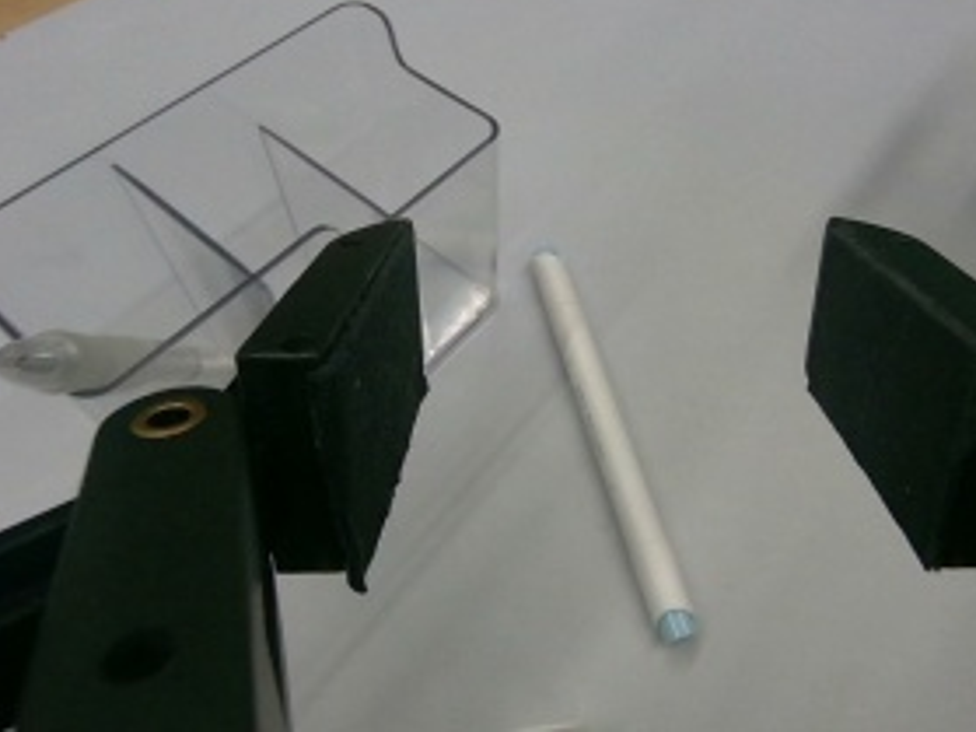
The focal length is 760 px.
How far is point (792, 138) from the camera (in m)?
0.354
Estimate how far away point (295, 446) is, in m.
0.075
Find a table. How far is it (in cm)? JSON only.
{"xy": [806, 85], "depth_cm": 37.6}
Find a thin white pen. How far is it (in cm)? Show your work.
Position in the image: (610, 446)
Edges: (548, 254), (680, 642)
Apparent span = sqrt((680 - 548)^2 + (642 - 254)^2) = 410 px
True span ≈ 14.2 cm
Distance = focal length * true span / apparent span = 760 * 14.2 / 410 = 26.3 cm
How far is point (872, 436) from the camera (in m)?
0.091
